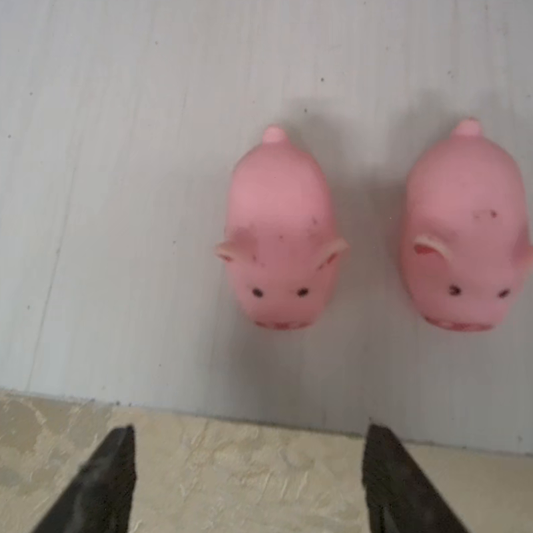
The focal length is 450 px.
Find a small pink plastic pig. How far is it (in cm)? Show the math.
Pixel: (281, 249)
Endpoints: (264, 327), (303, 151)
Size in the image = √((303 − 264)² + (327 − 151)²) = 180 px
True size ≈ 4.6 cm
Distance = focal length × true size ÷ size in the image = 450 × 4.6 ÷ 180 = 11.5 cm
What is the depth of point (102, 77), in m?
0.165
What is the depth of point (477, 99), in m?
0.146
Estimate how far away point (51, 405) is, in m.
0.196
